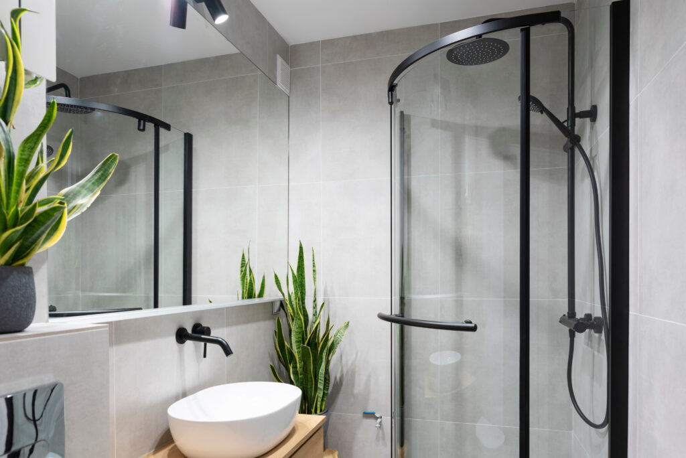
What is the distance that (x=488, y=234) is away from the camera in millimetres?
1439

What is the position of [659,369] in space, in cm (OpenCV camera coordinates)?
(77, 34, 112)

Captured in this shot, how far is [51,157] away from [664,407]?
5.27 ft

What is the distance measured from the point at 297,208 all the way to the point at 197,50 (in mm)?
1030

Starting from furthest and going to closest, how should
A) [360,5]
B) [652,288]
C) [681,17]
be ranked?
[360,5] → [652,288] → [681,17]

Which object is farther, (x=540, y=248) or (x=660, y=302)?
(x=540, y=248)

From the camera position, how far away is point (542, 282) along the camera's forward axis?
1372mm

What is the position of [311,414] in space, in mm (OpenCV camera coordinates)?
(-157, 911, 2256)

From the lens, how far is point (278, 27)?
2.50 m

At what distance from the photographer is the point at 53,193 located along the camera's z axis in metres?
1.14

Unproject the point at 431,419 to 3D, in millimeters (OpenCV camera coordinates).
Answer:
(310, 665, 1600)

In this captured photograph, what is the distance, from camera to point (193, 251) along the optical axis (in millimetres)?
1767

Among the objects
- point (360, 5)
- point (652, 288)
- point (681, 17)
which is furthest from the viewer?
point (360, 5)

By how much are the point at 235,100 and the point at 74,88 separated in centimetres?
89

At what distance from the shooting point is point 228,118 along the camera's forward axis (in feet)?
6.65

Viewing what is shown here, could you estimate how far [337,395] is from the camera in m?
2.47

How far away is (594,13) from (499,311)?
0.96 m

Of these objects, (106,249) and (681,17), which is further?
(106,249)

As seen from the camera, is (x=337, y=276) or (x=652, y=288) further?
(x=337, y=276)

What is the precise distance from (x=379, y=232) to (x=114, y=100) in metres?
1.45

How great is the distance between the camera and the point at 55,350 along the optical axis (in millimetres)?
777

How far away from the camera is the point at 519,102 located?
1.39m

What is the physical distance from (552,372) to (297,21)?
6.77 feet
